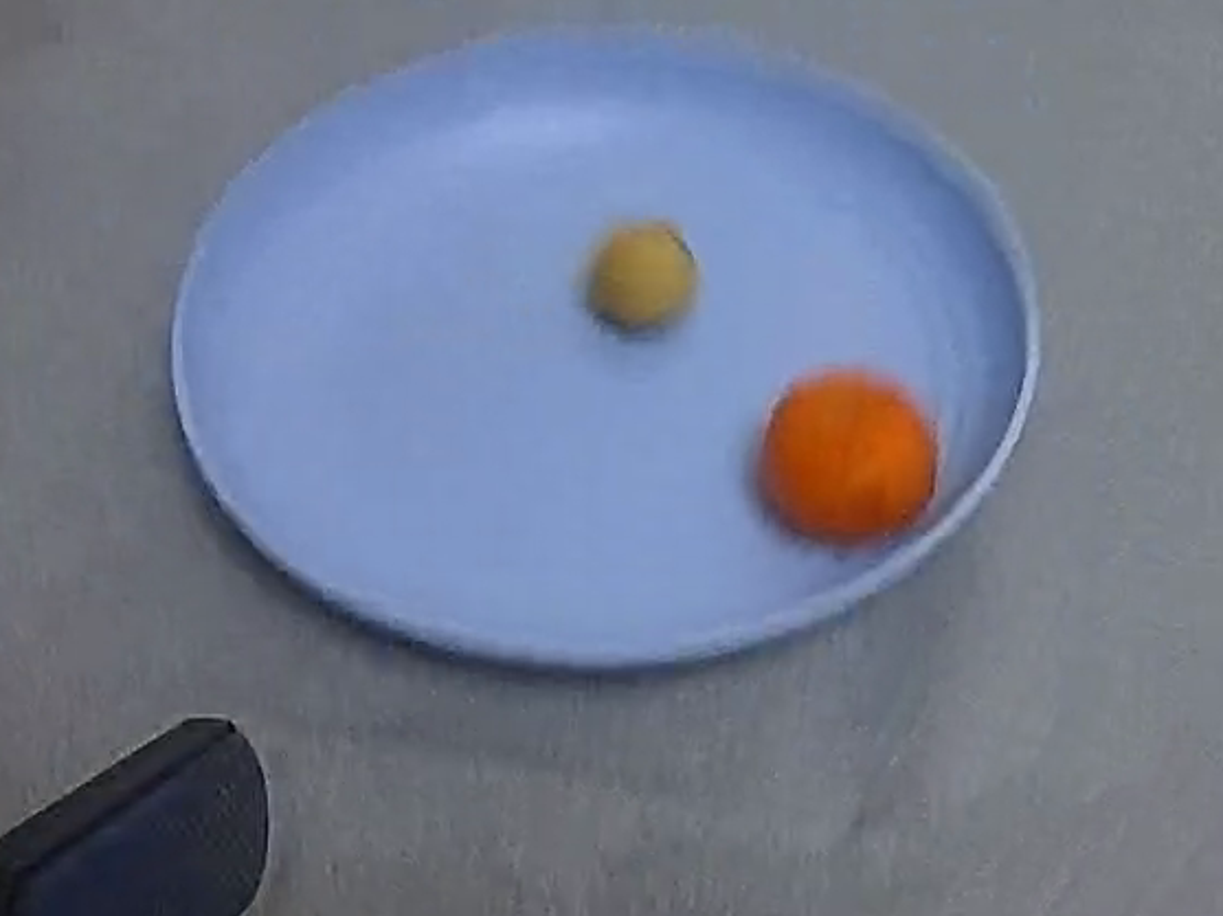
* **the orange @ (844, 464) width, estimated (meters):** 0.04
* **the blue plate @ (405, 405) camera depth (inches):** 15
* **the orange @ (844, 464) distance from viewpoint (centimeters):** 35
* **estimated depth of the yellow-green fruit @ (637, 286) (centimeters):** 39
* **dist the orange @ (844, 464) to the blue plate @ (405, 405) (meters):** 0.11
